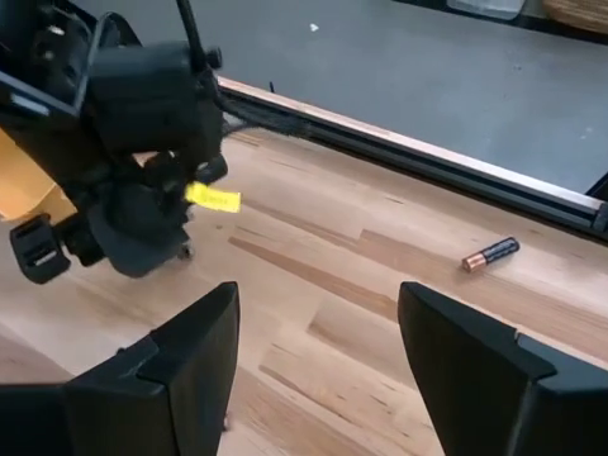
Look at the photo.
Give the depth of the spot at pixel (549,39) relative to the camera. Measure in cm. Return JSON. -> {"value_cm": 158.6}
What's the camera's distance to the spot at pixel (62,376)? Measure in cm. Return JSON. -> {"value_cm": 37.3}
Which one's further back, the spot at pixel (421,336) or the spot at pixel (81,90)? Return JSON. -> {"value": "spot at pixel (81,90)"}
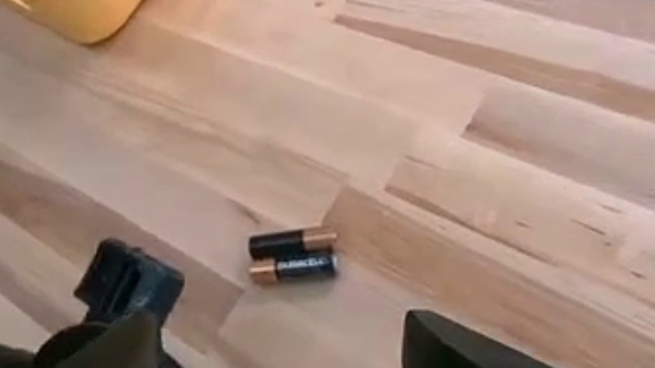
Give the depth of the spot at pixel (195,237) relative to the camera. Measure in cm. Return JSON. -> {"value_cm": 38.7}
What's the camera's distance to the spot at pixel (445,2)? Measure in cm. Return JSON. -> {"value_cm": 41.6}
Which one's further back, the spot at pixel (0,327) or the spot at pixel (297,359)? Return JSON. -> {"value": "spot at pixel (0,327)"}
